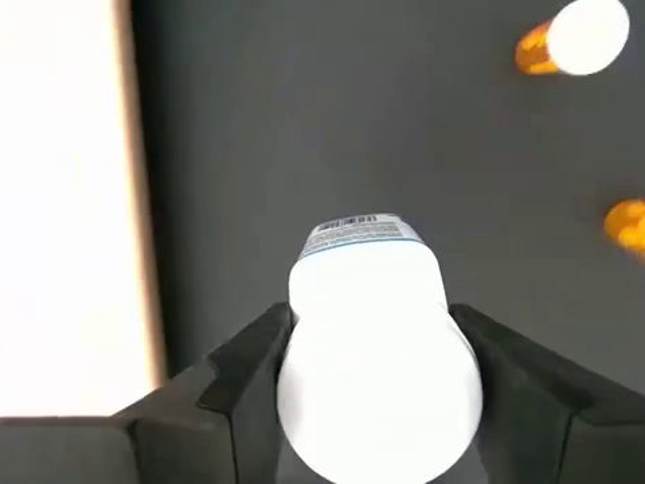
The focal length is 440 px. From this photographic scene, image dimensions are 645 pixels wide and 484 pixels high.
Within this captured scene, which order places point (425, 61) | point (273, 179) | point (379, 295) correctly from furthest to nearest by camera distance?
1. point (273, 179)
2. point (425, 61)
3. point (379, 295)

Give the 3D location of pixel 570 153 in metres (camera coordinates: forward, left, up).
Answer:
(0.230, -0.135, 0.048)

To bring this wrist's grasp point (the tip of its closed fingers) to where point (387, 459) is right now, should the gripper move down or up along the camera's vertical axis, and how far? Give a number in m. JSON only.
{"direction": "down", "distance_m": 0.022}

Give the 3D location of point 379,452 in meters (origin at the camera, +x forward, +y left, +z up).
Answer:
(0.083, -0.011, -0.040)

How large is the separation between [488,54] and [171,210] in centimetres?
20.8

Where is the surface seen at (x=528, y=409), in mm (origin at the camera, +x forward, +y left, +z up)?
(68, -33, -27)

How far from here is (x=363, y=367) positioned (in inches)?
3.22

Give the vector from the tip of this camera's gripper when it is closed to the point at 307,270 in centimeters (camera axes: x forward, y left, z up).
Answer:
(-0.4, 1.9, 1.3)

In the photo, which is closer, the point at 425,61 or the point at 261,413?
the point at 261,413

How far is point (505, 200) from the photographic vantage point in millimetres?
243

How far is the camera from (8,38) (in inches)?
8.65

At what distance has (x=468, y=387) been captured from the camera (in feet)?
0.26

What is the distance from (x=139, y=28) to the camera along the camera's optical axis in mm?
251

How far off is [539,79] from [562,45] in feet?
0.19

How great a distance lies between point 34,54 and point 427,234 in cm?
22.7

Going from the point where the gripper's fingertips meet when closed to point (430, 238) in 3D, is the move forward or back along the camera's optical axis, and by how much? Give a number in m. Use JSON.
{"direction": "forward", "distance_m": 0.150}

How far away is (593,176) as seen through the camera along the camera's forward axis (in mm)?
231

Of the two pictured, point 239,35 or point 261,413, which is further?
point 239,35

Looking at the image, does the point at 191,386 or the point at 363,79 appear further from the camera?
the point at 363,79

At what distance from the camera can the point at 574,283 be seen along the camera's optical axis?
0.25m

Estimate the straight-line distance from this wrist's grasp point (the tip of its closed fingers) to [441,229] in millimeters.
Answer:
159

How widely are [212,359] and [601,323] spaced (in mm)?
263

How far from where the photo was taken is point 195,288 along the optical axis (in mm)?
297

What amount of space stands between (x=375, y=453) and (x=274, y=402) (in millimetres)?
26

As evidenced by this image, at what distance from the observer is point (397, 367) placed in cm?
8.1

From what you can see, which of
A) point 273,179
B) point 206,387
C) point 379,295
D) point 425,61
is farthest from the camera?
point 273,179

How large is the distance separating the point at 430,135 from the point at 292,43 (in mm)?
91
